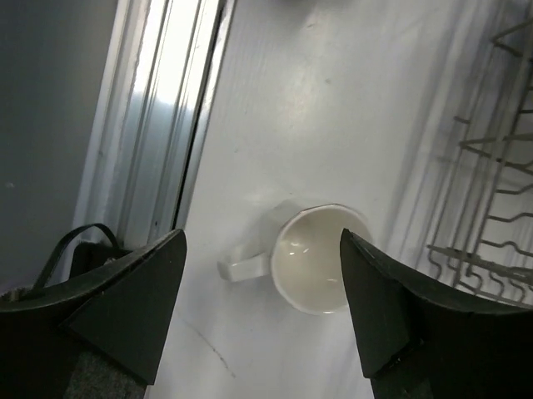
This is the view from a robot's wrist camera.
Estimate how much forward motion is left before the fingertips come level with the white mug at (315,259).
A: 2.9 inches B: 10.5 inches C: 5.5 inches
A
By how much, and which way, is the white mug at (315,259) off to the side of the gripper?
A: right: 1.8 inches B: left: 1.8 inches
A
